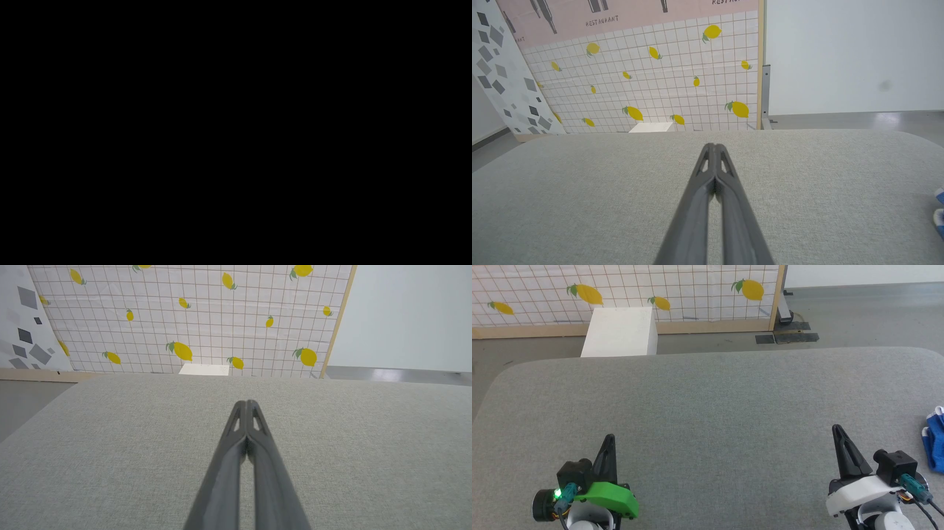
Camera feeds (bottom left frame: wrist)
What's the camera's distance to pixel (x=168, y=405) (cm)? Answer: About 31.1 centimetres
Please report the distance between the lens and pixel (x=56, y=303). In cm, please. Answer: About 75.0 centimetres
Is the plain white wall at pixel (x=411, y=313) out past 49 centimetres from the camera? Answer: Yes
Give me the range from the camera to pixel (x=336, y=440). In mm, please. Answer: About 256 millimetres
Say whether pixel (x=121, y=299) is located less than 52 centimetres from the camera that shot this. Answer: No
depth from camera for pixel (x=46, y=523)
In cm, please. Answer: About 17.0 centimetres
